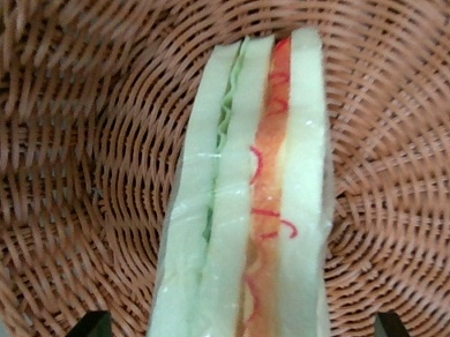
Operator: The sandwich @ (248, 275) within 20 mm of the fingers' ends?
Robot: No
